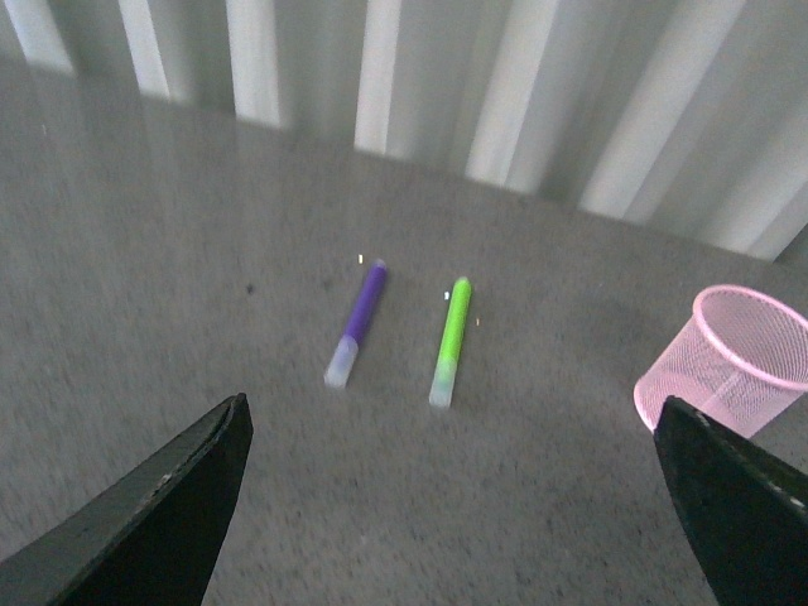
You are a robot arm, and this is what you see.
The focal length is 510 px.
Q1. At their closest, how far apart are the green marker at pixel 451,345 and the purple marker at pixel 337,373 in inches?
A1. 2.3

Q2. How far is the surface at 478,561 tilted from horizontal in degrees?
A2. 0

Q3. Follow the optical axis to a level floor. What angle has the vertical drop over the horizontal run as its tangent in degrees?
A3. 42

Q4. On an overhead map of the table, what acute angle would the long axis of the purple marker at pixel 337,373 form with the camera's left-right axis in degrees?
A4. 77

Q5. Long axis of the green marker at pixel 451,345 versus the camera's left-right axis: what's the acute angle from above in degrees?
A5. 79

